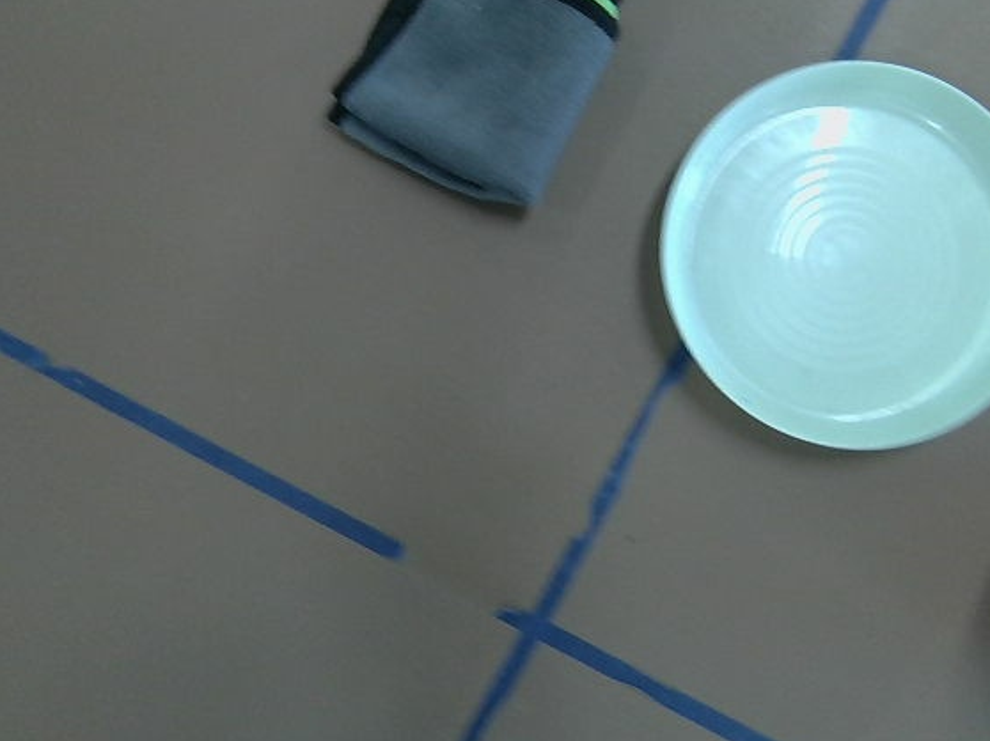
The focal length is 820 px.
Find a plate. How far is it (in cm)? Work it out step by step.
Pixel: (861, 234)
Edge pixels: (774, 427), (945, 84)
Span in pixels = sqrt((945 - 774)^2 + (427 - 84)^2) = 383 px
True span: about 18.9 cm
Distance from the camera = focal length * true span / span in pixels = 820 * 18.9 / 383 = 40.5 cm
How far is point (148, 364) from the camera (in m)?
0.392
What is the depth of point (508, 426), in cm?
39.3
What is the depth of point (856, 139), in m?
0.403
